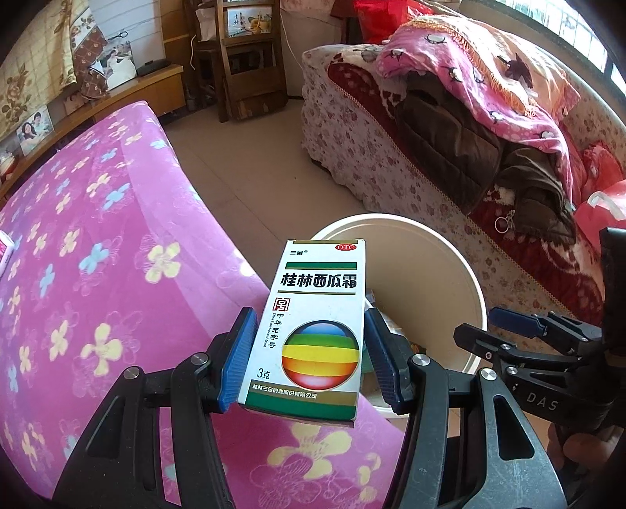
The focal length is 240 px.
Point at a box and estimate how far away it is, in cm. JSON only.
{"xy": [303, 372], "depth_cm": 9.3}
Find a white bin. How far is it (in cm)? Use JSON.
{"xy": [418, 276], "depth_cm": 37.5}
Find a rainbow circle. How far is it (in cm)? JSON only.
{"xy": [320, 352], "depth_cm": 9.8}
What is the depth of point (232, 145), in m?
1.035
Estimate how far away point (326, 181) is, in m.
0.903
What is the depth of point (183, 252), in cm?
18.3
